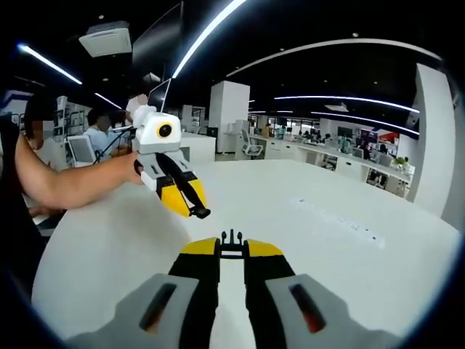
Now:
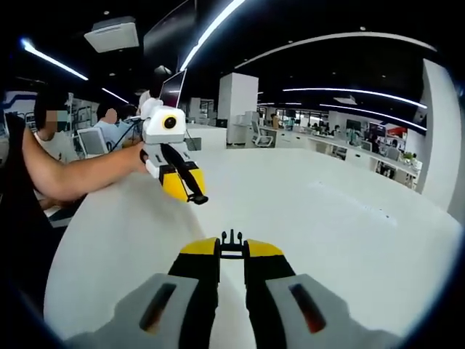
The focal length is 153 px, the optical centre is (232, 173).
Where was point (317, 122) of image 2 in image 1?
[308, 130]
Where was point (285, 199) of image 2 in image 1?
[257, 221]
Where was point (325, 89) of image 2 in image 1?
[317, 96]
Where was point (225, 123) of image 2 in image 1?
[216, 132]
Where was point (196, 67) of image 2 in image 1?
[188, 75]
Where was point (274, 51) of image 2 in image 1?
[265, 59]
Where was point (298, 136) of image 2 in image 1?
[288, 145]
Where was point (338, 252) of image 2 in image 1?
hidden
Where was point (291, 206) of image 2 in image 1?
[263, 230]
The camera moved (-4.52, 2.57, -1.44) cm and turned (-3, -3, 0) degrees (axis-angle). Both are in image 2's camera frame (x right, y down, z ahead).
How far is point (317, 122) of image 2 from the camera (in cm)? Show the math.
In image 1: (308, 130)
Lens distortion: too large to triangulate
Depth by eye ≈ 450.6 cm
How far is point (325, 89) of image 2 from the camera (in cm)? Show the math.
In image 1: (317, 96)
Lens distortion: too large to triangulate
Depth by eye ≈ 353.0 cm
